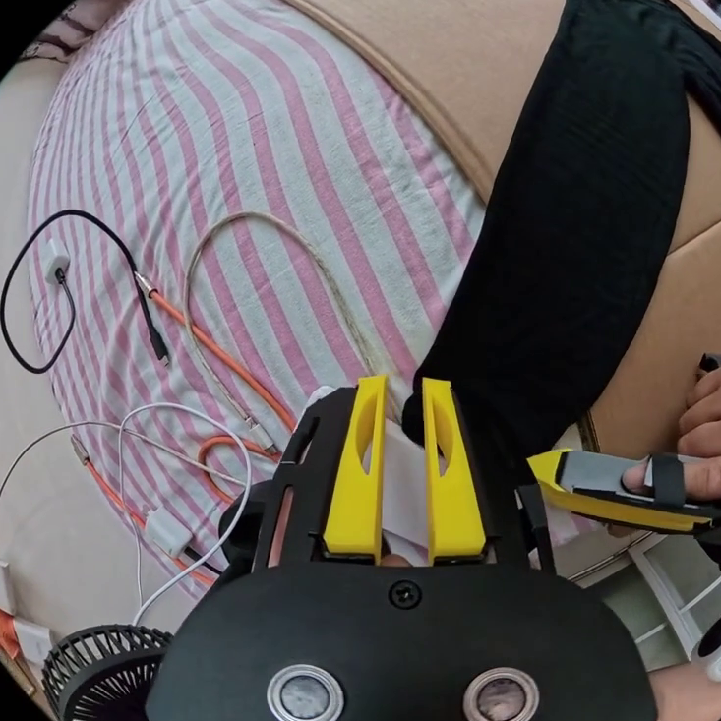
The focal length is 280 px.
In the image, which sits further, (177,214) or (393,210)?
(177,214)

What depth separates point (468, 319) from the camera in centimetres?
21.8

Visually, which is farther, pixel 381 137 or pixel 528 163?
pixel 381 137

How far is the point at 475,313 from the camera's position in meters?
0.21

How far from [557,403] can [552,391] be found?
13 mm

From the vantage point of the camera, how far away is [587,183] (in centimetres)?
15.7

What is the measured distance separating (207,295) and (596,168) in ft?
1.30

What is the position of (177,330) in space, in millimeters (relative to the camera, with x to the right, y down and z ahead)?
(-211, -36, 283)

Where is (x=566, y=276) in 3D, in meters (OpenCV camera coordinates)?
(0.167, -0.073, 0.183)

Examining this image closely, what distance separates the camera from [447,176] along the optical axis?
20.4 cm

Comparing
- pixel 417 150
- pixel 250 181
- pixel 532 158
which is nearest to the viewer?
pixel 532 158

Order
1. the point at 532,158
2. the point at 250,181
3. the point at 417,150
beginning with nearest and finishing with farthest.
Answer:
the point at 532,158
the point at 417,150
the point at 250,181

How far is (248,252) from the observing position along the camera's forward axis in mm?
251

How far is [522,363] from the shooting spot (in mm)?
209

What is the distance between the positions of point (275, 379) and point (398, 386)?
0.400ft

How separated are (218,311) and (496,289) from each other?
10.47 inches

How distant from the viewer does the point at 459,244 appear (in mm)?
214

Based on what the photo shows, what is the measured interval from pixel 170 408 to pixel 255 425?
0.13 meters

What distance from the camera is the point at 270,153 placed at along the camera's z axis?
9.03 inches

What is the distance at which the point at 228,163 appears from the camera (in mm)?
238

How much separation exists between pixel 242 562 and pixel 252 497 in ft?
0.39

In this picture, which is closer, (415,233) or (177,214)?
(415,233)

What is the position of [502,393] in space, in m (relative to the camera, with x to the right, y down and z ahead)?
(0.125, 0.028, 0.222)
